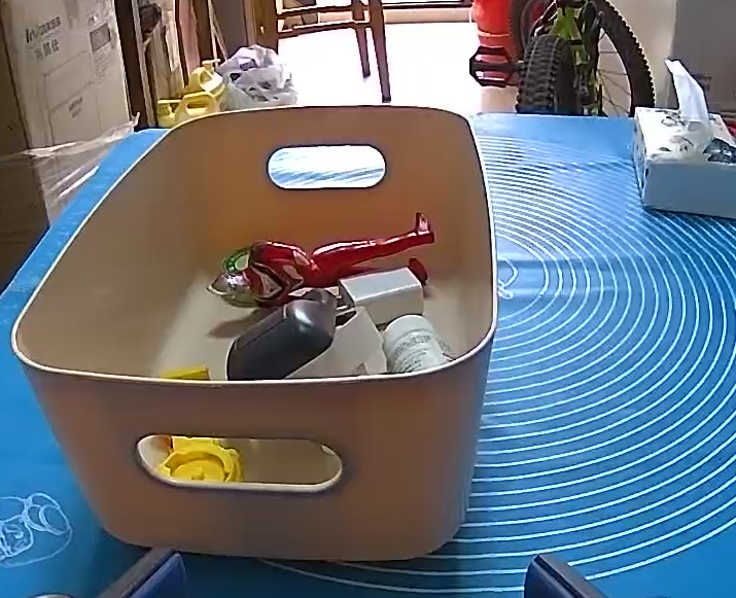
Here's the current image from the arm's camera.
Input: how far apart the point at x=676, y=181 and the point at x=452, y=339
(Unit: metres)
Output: 0.277 m or so.
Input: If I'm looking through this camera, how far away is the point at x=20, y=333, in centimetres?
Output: Around 29.8 cm.
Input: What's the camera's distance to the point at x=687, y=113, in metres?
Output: That's 0.577 m.
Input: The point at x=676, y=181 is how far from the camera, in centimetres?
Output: I'd say 60.3 cm.
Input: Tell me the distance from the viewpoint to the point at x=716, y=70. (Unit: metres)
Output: Depth: 1.575 m.
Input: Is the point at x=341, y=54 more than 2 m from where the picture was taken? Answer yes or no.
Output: Yes.
